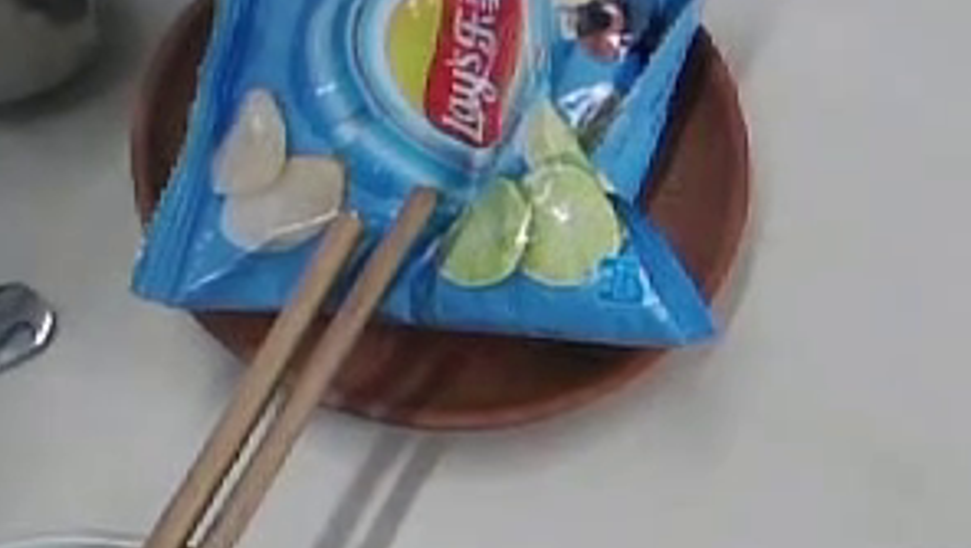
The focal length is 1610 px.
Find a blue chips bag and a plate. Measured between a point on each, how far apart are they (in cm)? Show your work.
Blue chips bag: pixel (467, 41), depth ≈ 37.3 cm
Plate: pixel (408, 375), depth ≈ 38.1 cm
Gap in the image plane ≈ 7.8 cm
Depth gap = 38.1 - 37.3 = 0.8 cm
Straight-line distance = √(gap in the image plane² + depth gap²) = √(7.8² + 0.8²) = 7.8 cm
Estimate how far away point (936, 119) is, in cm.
43.3
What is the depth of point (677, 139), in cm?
41.2
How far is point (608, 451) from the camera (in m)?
0.390
